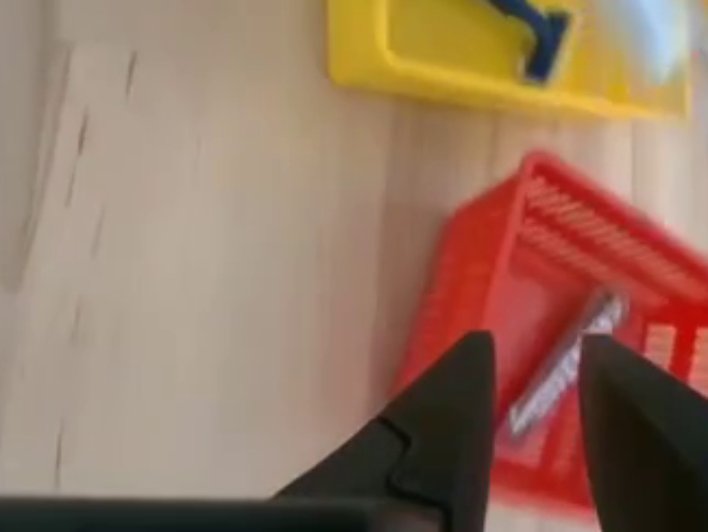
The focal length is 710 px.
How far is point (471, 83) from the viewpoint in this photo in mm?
216

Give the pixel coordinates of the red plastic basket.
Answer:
(569, 354)

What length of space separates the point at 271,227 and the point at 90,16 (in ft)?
0.268

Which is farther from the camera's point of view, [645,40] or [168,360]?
[645,40]

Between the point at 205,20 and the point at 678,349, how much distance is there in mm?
240

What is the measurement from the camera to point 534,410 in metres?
0.284

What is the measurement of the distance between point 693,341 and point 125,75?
25.4cm

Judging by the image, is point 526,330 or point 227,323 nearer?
point 227,323

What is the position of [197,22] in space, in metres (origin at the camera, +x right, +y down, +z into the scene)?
(-0.049, -0.078, 0.236)

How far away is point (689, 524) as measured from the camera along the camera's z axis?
2.46 inches

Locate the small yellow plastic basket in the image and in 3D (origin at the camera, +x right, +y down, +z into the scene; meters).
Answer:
[445, 49], at (0.037, -0.087, 0.280)

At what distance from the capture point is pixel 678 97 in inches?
10.78

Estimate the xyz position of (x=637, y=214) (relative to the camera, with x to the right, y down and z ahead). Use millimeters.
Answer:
(107, -19, 253)

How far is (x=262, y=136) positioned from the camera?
0.804ft

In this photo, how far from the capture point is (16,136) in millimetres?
212

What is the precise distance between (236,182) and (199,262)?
2.9 cm

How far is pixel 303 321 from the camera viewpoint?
0.249 metres

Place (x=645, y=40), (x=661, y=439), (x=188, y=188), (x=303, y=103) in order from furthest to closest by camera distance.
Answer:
(x=645, y=40)
(x=303, y=103)
(x=188, y=188)
(x=661, y=439)

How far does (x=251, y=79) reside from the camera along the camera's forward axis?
24.4cm
